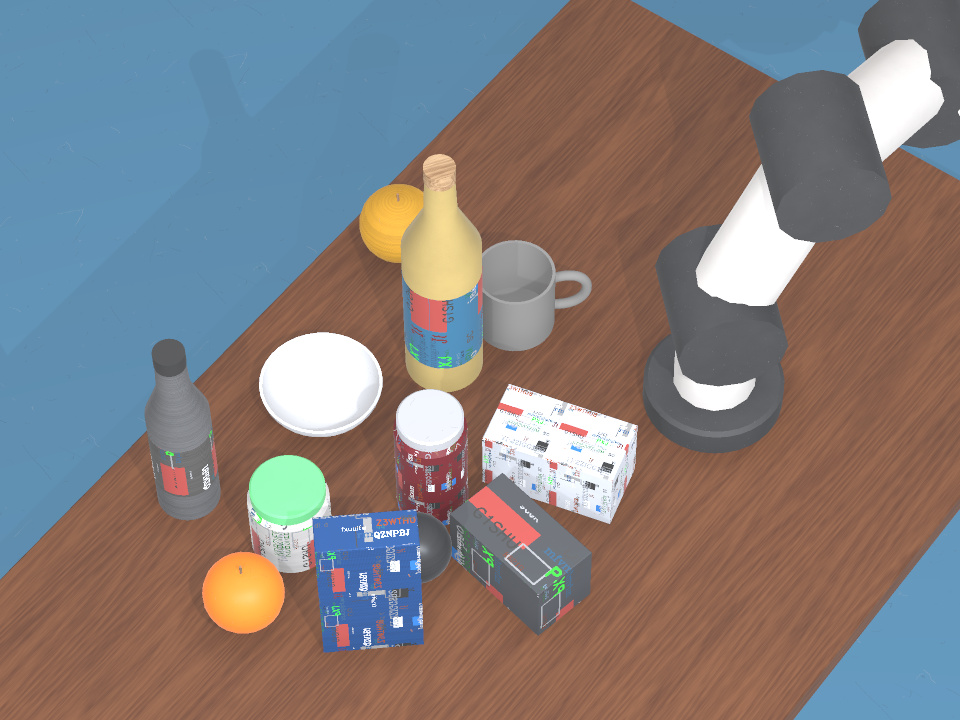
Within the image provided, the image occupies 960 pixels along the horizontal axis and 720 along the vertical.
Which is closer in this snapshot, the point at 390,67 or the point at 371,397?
the point at 371,397

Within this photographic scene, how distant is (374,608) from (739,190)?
651 millimetres

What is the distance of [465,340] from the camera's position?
301.2 cm

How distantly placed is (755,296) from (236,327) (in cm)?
128.5

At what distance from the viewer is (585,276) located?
3076mm

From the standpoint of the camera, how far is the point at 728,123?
10.717ft

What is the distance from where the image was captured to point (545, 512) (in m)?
2.901

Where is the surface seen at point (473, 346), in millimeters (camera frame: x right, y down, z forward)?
(-6, -13, 3031)

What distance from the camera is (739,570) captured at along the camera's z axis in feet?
9.679

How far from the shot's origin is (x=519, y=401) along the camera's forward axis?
2.973 m

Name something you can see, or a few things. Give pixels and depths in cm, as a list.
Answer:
- jar (431, 454): 287.7 cm

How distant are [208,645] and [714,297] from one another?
565mm

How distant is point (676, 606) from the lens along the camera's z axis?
115.26 inches

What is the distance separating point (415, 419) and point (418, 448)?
1.08 inches

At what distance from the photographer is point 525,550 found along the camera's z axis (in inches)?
113.28

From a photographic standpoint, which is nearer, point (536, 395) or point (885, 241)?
point (536, 395)

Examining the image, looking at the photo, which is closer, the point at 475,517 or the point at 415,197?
the point at 475,517

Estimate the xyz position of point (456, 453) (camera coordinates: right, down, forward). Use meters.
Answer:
(-0.022, 0.086, 2.889)
